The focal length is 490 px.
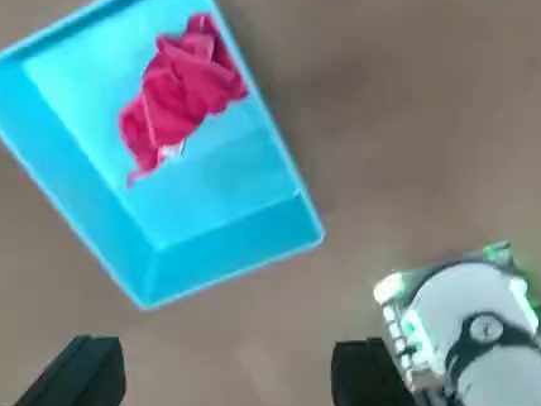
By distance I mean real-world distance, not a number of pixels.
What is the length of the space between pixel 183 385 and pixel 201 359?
2.73 inches

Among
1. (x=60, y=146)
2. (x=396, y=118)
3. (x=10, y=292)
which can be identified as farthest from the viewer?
(x=10, y=292)

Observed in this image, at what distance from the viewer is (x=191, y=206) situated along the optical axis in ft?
2.09

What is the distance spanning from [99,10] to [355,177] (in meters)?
0.35

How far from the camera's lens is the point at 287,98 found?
565 millimetres

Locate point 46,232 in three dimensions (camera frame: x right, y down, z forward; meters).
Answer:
(-0.300, 0.039, 0.648)

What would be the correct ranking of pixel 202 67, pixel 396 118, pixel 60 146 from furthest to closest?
pixel 396 118 → pixel 60 146 → pixel 202 67

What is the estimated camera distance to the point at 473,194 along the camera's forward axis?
0.65 m

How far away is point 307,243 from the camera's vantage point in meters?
0.55

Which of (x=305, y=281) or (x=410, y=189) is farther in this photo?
(x=305, y=281)

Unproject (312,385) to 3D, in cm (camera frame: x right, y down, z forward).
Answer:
(7.2, 31.1, 83.9)

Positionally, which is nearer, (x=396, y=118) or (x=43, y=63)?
(x=43, y=63)

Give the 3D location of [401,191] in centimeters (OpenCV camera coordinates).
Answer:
(17.1, -1.5, 64.1)

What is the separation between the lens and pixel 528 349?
0.59 metres

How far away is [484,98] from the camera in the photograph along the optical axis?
57.7cm

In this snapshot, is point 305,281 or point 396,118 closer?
point 396,118

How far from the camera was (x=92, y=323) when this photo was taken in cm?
73.9

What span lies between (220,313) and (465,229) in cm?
37.4

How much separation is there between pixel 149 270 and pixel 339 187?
269 millimetres

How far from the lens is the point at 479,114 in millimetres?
587

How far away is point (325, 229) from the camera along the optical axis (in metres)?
0.67

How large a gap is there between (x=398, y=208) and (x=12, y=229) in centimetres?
51.5

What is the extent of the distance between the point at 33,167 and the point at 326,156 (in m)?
0.33
